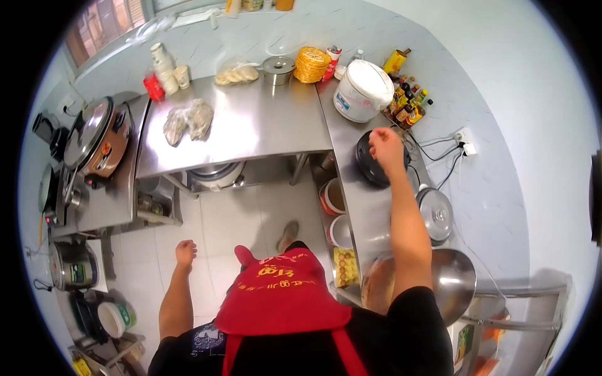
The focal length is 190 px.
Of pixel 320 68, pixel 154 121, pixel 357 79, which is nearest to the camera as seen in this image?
pixel 357 79

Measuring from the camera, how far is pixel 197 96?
164.2 centimetres

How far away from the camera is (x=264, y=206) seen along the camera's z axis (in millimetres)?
1537

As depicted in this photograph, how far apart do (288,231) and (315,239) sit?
25.8 cm

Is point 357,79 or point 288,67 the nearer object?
point 357,79

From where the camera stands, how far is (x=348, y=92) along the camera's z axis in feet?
2.581

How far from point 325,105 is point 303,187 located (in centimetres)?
77.0

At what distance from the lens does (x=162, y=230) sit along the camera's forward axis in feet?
4.068

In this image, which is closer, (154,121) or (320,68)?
(320,68)

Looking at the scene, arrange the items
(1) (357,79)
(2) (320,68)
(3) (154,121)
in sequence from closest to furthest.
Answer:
1. (1) (357,79)
2. (2) (320,68)
3. (3) (154,121)

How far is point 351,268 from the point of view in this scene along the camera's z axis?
133.0 centimetres

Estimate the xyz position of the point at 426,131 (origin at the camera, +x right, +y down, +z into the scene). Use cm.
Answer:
(69.1, -40.3, 96.2)

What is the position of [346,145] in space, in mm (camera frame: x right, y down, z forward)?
(165, -252, 886)

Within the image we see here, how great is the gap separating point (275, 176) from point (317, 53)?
966 millimetres

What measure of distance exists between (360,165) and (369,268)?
45.7cm

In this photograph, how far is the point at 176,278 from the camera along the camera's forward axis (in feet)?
1.436

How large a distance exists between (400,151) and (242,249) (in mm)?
711

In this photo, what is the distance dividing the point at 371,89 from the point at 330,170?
815 mm

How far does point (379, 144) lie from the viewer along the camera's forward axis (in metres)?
0.435

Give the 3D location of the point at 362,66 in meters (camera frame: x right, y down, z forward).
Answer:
(0.243, -0.626, 0.732)

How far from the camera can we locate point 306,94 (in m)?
0.998

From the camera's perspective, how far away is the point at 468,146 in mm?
661
